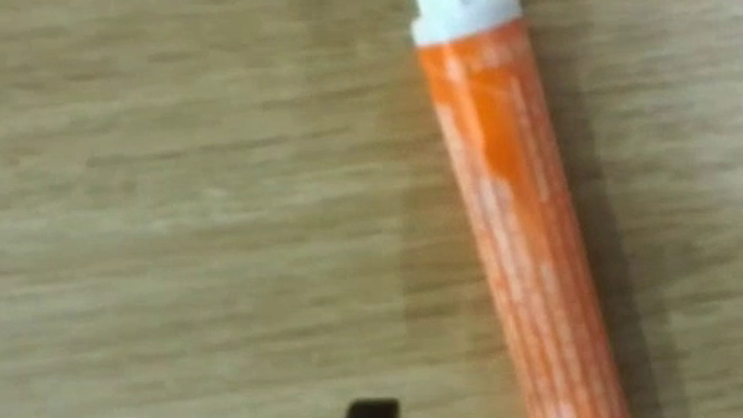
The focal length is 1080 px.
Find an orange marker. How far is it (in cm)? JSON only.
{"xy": [536, 271], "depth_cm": 15.9}
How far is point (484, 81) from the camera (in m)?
0.15
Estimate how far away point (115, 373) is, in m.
0.17
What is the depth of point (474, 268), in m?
0.17
